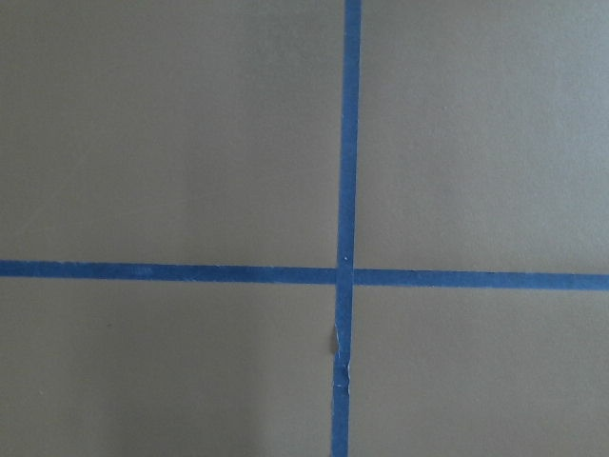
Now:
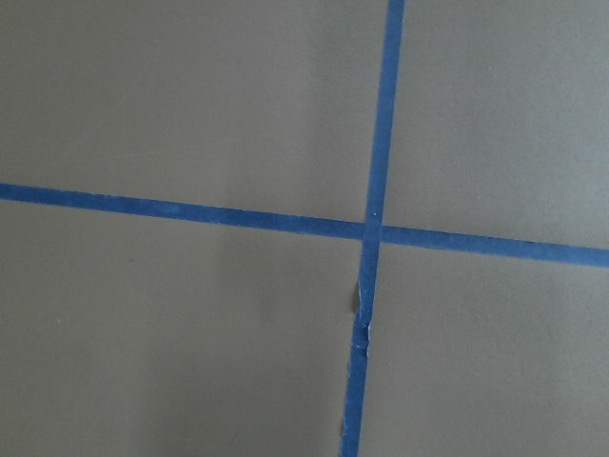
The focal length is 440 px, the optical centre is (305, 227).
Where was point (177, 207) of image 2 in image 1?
[150, 268]
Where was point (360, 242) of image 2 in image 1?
[333, 286]
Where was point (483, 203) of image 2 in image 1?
[446, 239]
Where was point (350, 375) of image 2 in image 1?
[334, 412]
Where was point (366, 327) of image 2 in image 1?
[346, 367]
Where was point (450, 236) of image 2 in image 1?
[418, 274]
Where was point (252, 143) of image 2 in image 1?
[220, 197]
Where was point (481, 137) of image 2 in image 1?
[441, 176]
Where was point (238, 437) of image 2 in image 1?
out of view
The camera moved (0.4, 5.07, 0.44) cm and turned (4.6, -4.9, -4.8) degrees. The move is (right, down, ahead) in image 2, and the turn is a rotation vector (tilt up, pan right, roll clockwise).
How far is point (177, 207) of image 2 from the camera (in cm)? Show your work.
Match in image 1: (150, 268)
Lens distortion: small
Corrected for the turn = (150, 268) rotated by (-4.6, 4.9, 4.8) degrees = (186, 291)
Disparity in y = 291 - 207 = 84 px
Pixels from centre = 291 - 227 = 64 px
Depth = (focal length * move down - pixels from centre * move ahead) / disparity = (440 * 5.07 - 64 * 0.44) / 84 = (2230.8 - 28.16) / 84 = 2202.64 / 84 = 26.2 cm
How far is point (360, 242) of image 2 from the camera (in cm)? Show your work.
Match in image 1: (333, 286)
Lens distortion: small
Corrected for the turn = (333, 286) rotated by (-4.6, 4.9, 4.8) degrees = (365, 327)
Disparity in y = 327 - 242 = 85 px
Pixels from centre = 327 - 227 = 100 px
Depth = (focal length * move down - pixels from centre * move ahead) / disparity = (440 * 5.07 - 100 * 0.44) / 85 = (2230.8 - 44) / 85 = 2186.8 / 85 = 25.7 cm
